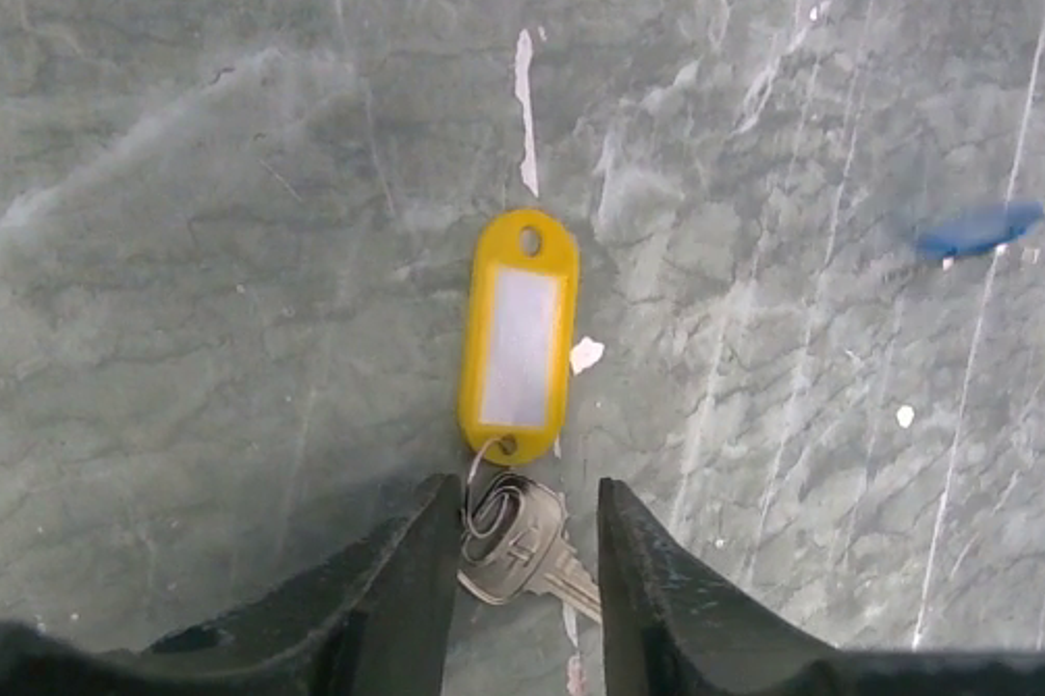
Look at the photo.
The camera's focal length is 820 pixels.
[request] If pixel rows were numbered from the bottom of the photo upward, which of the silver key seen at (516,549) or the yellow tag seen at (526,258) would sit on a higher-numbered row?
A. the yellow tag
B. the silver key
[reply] A
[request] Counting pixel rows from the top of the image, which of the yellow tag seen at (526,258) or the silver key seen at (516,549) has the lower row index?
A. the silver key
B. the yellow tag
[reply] B
